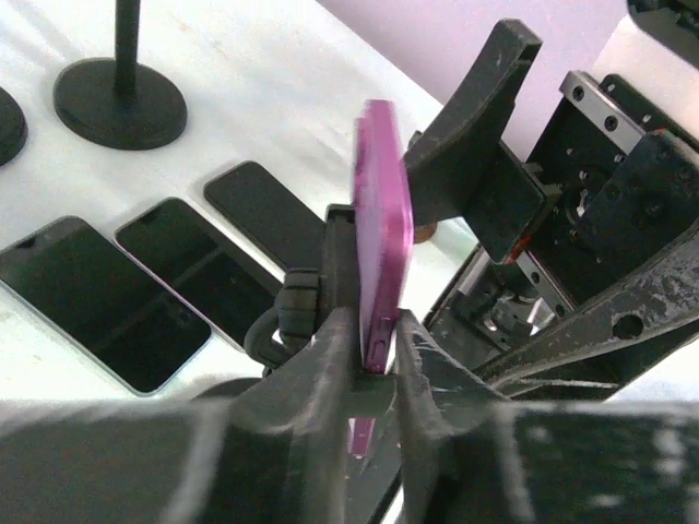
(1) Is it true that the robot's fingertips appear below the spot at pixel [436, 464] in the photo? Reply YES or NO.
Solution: NO.
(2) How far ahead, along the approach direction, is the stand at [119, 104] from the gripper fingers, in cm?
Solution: About 30.8 cm.
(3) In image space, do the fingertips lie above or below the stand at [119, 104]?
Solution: Below.
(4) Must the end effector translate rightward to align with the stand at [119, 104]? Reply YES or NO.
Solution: NO.
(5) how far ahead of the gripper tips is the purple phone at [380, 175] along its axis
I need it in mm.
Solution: About 11 mm.
